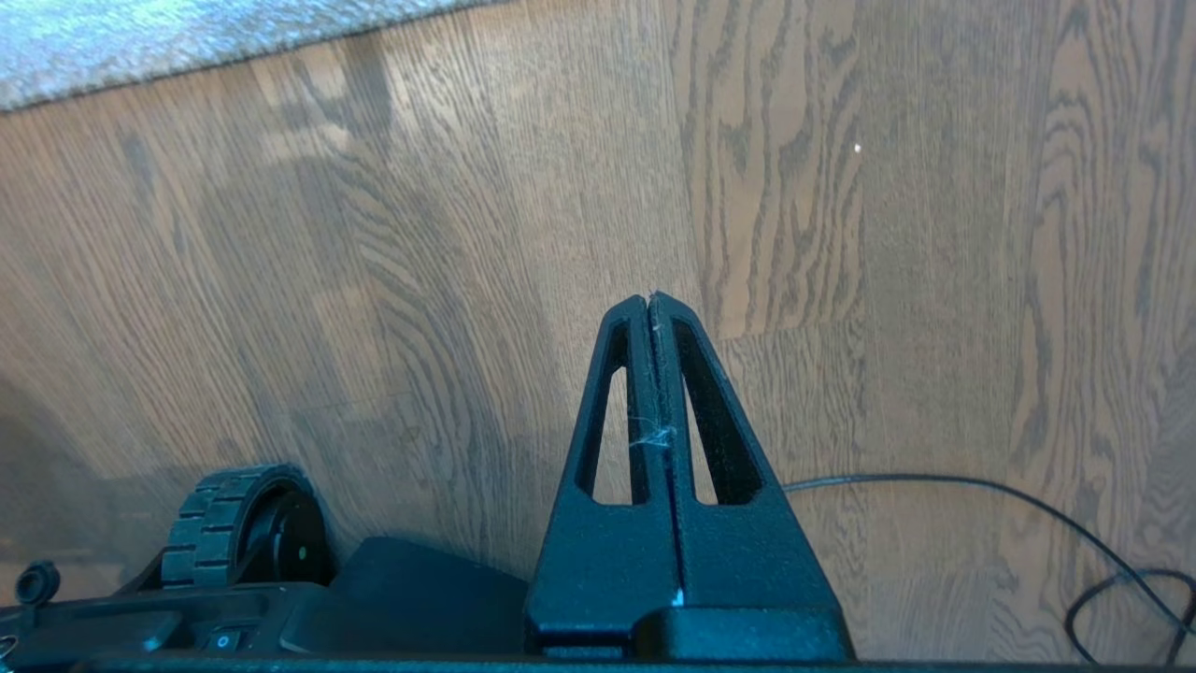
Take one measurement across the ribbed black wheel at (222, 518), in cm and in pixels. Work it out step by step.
True size ≈ 5.9 cm
Endpoints: (194, 492), (249, 543)
Apparent size = √((249 − 194)² + (543 − 492)²) = 75 px
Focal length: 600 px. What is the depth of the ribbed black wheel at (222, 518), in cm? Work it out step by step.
Distance from the camera = focal length × true size ÷ apparent size = 600 × 5.9 ÷ 75 = 47.2 cm
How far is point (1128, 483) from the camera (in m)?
0.548
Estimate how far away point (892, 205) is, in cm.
43.9
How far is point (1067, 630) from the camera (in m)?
0.627
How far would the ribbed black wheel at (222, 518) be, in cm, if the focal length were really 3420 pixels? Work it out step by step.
Distance from the camera = focal length × true size ÷ apparent size = 3420 × 5.9 ÷ 75 = 269.0 cm
